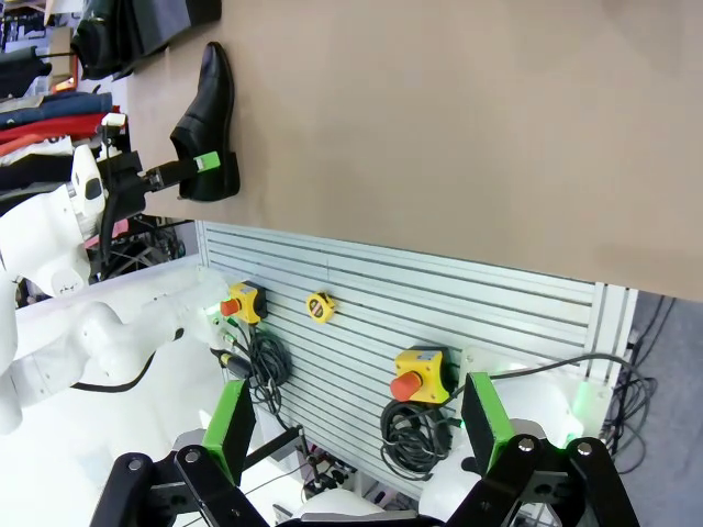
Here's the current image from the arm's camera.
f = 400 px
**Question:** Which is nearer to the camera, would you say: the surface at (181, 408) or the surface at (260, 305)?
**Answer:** the surface at (260, 305)

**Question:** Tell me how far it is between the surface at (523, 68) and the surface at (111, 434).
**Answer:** approx. 203.9 centimetres

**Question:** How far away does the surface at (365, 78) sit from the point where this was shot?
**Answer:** approx. 43.0 centimetres

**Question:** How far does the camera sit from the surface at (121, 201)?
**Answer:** approx. 47.9 centimetres

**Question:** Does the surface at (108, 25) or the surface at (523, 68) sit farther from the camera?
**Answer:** the surface at (108, 25)

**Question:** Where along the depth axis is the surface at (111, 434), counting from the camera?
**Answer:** approx. 155.6 centimetres

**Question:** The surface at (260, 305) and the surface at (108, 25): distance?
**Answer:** approx. 74.0 centimetres

